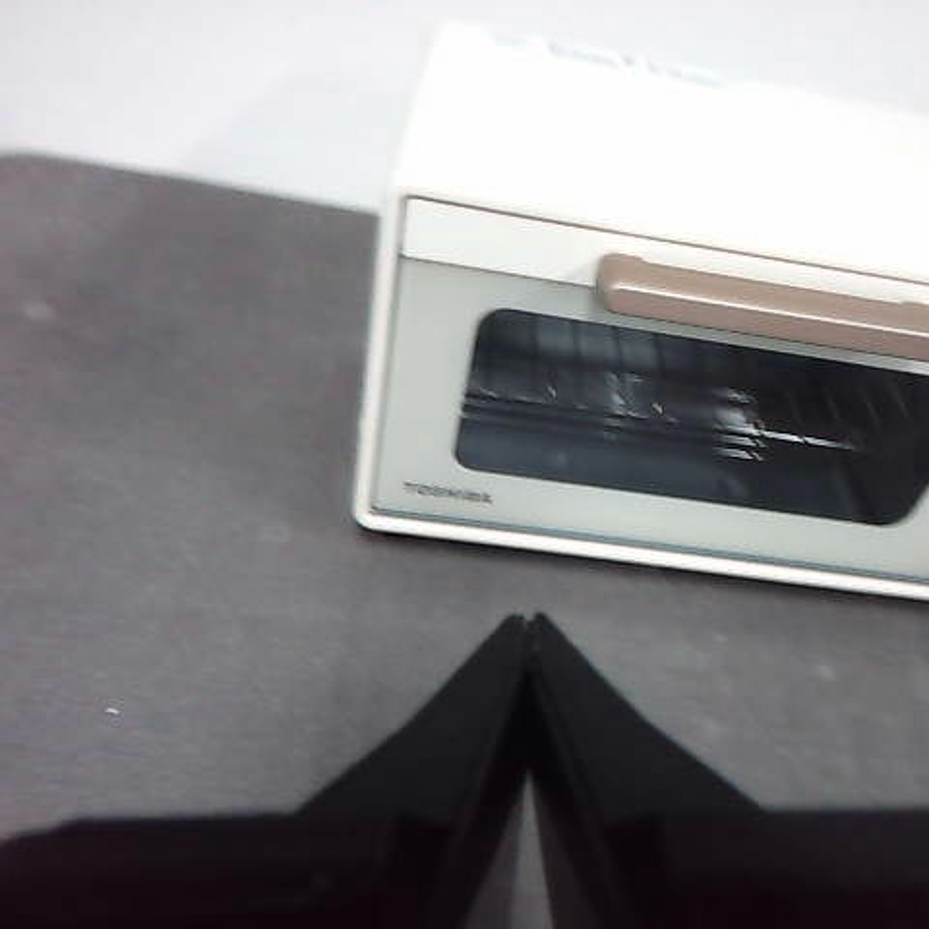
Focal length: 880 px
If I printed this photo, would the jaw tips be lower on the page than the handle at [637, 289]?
yes
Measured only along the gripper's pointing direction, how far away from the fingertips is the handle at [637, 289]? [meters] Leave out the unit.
0.202
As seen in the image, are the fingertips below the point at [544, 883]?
no
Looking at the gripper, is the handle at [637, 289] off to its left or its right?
right
